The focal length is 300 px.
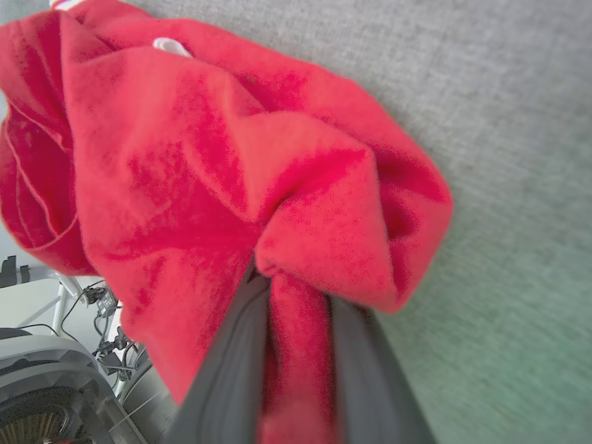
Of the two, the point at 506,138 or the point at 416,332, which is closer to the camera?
the point at 506,138

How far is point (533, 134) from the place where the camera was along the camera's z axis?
6.5 centimetres

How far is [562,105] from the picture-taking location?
0.062 meters

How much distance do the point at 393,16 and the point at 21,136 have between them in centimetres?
15.4

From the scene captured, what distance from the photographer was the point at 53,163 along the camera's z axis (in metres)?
0.132

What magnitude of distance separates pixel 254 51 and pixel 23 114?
10.5cm

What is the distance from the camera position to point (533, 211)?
6.8cm

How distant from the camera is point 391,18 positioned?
0.076 metres

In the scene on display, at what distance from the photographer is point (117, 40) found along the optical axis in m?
0.116

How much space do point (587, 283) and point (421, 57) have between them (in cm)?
6.5

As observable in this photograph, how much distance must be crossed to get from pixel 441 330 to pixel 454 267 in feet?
0.063

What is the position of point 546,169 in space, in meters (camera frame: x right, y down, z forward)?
(0.055, -0.011, 0.065)

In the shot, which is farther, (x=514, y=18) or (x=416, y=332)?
(x=416, y=332)

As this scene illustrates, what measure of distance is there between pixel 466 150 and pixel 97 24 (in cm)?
14.9

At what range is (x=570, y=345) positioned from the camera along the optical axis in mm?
70

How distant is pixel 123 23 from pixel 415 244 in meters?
0.139

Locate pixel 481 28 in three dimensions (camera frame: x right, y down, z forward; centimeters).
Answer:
(4.2, -4.4, 6.7)

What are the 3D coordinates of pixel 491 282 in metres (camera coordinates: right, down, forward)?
(0.049, 0.015, 0.076)

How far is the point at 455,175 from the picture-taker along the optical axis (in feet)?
0.247

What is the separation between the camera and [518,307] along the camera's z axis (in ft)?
0.242
